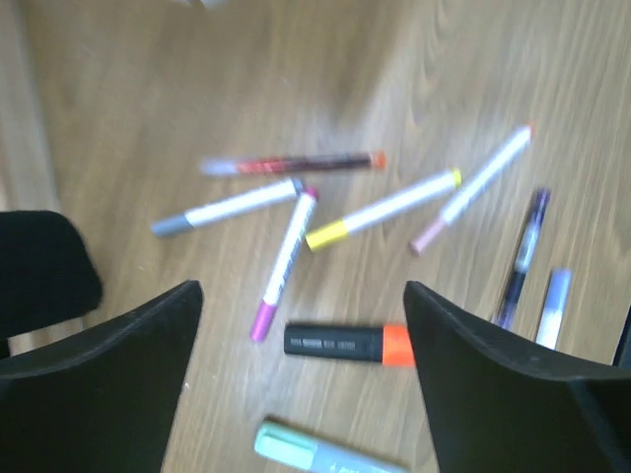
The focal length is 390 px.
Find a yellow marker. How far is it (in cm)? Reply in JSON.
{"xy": [444, 182], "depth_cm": 28.4}
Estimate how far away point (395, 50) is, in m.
0.294
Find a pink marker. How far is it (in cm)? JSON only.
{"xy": [308, 199], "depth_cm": 28.9}
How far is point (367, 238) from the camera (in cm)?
29.4
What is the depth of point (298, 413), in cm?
29.8
